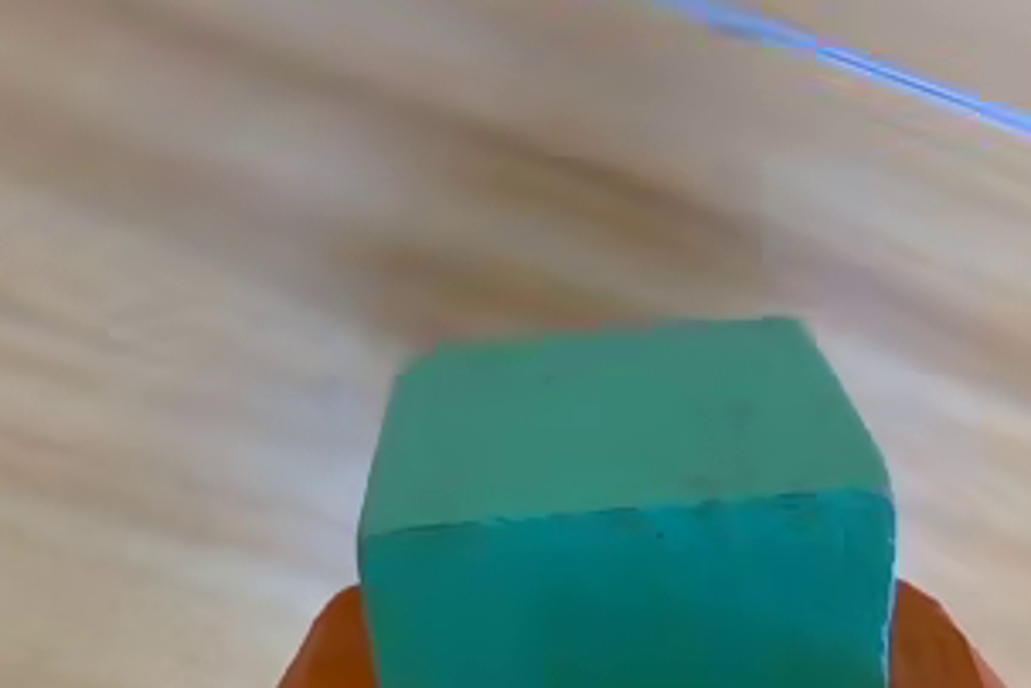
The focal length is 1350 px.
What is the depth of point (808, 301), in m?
0.18
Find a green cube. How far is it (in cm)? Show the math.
Position in the image: (631, 618)
Edges: (373, 646), (892, 603)
Size in pixels = √((892 - 373)² + (646 - 603)²) = 521 px
Actual size ≈ 3.9 cm
Depth = focal length · actual size / size in pixels = 1350 · 3.9 / 521 = 10.1 cm
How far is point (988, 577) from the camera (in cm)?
19.7
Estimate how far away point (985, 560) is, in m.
0.20
